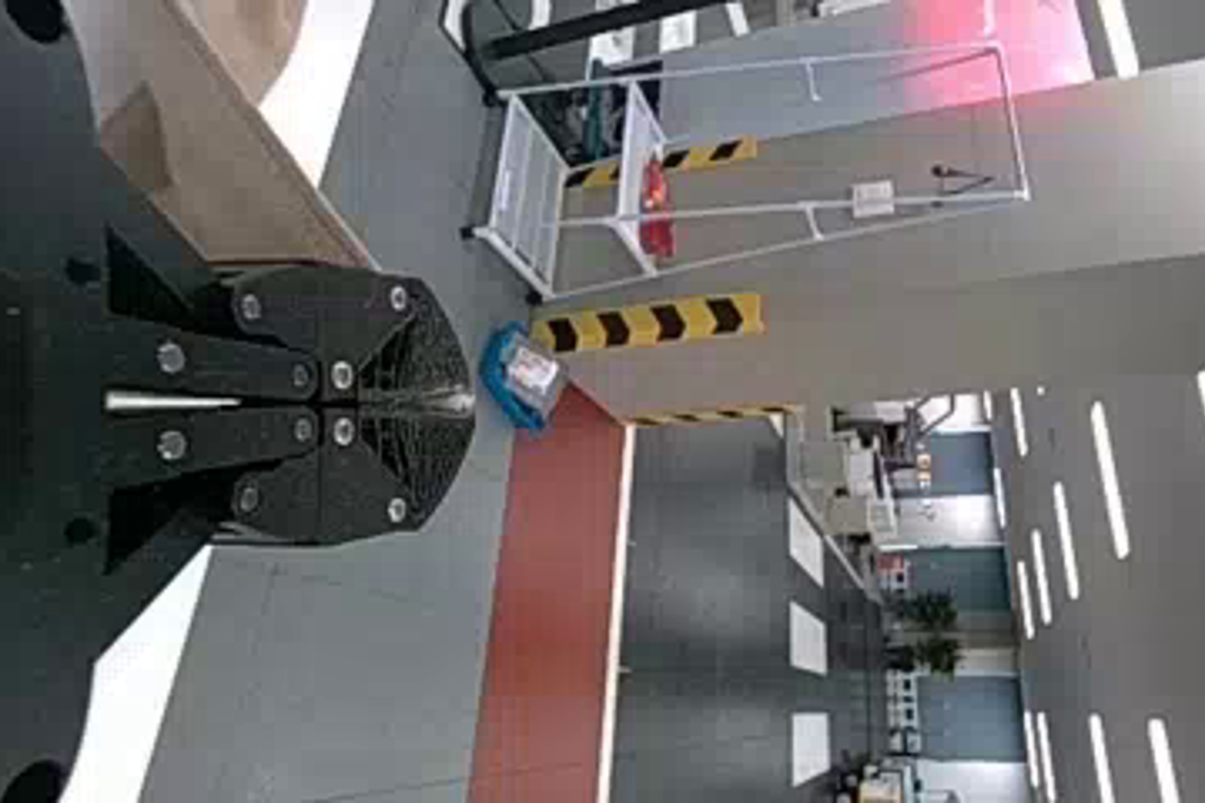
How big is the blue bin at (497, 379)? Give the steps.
Actual span: about 28.5 cm
Opposite edges: (487, 342), (550, 411)
Span in the image = sqrt((550 - 487)^2 + (411 - 342)^2) = 93 px
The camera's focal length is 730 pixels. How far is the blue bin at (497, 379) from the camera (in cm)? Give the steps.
Distance = focal length * actual span / span in the image = 730 * 28.5 / 93 = 223.7 cm
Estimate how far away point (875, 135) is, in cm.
238.5
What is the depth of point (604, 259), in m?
2.481
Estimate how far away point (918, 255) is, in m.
2.146
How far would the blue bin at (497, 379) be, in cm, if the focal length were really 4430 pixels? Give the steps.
Distance = focal length * actual span / span in the image = 4430 * 28.5 / 93 = 1357.6 cm
